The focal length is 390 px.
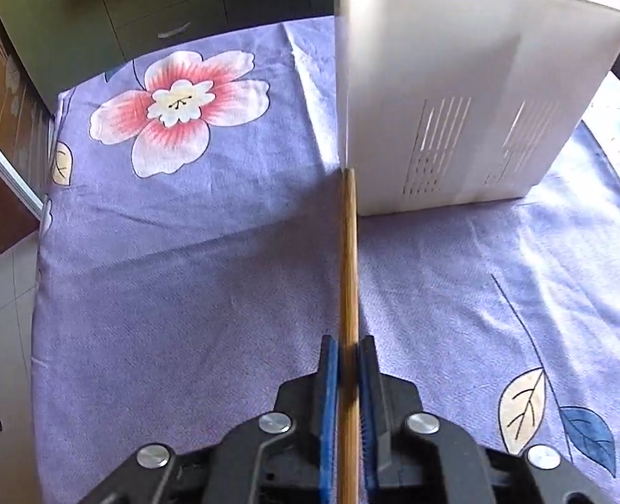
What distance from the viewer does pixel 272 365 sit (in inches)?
7.95

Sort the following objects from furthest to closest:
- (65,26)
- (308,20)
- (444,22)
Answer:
(65,26)
(308,20)
(444,22)

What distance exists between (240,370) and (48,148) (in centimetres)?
158.5

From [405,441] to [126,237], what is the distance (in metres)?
0.234

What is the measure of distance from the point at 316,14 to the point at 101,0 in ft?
3.263

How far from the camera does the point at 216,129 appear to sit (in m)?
0.293

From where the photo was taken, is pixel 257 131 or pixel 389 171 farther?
pixel 257 131

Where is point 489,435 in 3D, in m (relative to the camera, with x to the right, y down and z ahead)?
(0.094, 0.099, 0.174)

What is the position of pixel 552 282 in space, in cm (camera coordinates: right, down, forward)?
(15.5, 2.0, 21.3)

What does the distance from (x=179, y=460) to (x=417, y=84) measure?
0.157 metres

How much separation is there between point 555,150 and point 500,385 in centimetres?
14.5

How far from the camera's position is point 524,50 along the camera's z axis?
130mm

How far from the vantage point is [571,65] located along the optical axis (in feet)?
0.448

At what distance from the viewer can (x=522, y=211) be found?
237 mm

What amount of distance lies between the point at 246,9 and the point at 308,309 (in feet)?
5.550

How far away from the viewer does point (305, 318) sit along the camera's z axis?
0.702 ft

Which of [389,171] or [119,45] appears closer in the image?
[389,171]

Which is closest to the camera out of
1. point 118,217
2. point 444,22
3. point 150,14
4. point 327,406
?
point 327,406

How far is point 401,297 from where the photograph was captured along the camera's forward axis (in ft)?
0.711

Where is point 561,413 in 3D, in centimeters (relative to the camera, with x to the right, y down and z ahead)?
(14.2, 9.4, 17.4)

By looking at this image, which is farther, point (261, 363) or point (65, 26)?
point (65, 26)

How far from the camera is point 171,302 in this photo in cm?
22.3

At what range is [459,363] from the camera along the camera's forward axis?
0.641 feet
